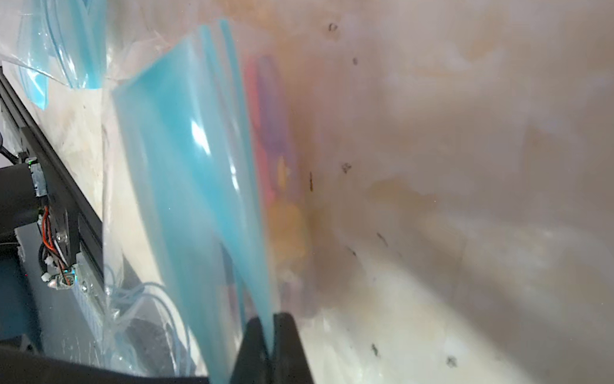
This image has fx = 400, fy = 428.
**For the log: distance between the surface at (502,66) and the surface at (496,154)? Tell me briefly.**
Around 1.9 centimeters, point to point.

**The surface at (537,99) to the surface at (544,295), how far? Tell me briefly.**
approx 4.1 centimeters

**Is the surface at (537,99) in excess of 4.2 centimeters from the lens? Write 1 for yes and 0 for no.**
1

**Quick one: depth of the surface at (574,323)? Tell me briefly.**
Looks like 9.5 centimeters.

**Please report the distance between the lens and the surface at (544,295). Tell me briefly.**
Depth: 9.7 centimeters.

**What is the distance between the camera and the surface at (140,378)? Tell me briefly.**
9.7 centimeters.

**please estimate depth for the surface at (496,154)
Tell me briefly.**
About 9.5 centimeters.

